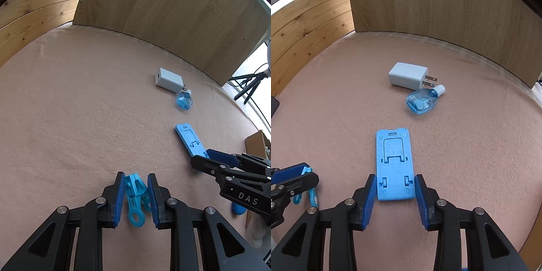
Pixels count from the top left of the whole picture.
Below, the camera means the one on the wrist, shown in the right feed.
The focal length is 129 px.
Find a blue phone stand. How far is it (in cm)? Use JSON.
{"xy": [394, 164], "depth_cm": 12.8}
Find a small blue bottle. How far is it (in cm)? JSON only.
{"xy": [423, 101], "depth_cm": 14.6}
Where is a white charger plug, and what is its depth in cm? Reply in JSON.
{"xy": [408, 78], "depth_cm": 15.0}
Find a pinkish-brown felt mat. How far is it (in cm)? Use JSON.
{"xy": [332, 125], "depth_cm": 16.8}
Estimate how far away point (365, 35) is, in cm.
27.4
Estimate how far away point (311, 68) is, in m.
0.25
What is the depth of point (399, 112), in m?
0.16
